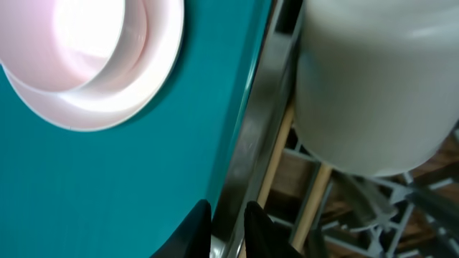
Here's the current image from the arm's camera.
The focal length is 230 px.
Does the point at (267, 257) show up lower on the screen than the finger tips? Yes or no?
Yes.

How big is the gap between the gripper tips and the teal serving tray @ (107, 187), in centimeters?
The fingertips are 17.6 cm from the teal serving tray @ (107, 187).

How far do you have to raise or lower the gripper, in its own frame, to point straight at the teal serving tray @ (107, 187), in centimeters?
In the gripper's own frame, the vertical correction needed to align with the teal serving tray @ (107, 187) is 7.5 cm down.

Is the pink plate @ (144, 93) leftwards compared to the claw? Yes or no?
Yes.

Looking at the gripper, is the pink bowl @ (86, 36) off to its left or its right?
Should be left.

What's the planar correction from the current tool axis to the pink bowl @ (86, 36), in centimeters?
To line the gripper up with the pink bowl @ (86, 36) in its own frame, it should move 12.7 cm left and 6.0 cm up.

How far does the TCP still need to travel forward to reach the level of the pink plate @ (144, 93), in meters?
The pink plate @ (144, 93): 0.114 m.

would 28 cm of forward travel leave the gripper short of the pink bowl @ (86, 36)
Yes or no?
No.

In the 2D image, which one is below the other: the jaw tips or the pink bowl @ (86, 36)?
The jaw tips appear below the pink bowl @ (86, 36) in the 2D image.

